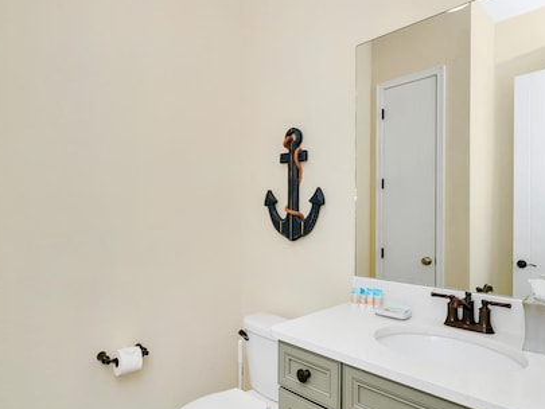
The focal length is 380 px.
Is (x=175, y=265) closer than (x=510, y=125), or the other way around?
(x=510, y=125)

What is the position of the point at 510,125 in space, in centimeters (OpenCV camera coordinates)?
(80, -26, 133)

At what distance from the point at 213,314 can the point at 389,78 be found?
4.94 ft

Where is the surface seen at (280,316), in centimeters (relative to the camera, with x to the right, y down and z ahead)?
(4, 61, 205)

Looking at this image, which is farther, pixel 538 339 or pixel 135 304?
pixel 135 304

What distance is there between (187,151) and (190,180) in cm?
16

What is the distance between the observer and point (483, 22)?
1.39m

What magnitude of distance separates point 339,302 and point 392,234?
16.5 inches

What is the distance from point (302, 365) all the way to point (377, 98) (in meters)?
1.14

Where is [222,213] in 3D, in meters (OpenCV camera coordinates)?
(-0.29, 0.05, 2.20)

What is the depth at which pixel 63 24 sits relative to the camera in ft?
5.32

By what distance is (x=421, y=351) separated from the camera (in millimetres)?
1347

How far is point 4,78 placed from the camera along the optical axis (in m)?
1.46

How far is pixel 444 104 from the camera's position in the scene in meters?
1.49

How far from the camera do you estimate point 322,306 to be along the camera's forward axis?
1.89 metres

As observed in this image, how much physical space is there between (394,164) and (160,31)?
132 cm

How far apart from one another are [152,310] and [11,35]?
1319 mm

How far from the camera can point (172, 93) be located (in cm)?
198

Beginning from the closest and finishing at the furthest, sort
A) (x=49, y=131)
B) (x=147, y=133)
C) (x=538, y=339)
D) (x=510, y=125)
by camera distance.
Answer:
1. (x=538, y=339)
2. (x=510, y=125)
3. (x=49, y=131)
4. (x=147, y=133)

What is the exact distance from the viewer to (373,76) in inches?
67.2

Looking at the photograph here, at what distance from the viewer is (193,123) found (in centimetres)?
206

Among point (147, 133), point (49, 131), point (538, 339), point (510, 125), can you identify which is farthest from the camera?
point (147, 133)
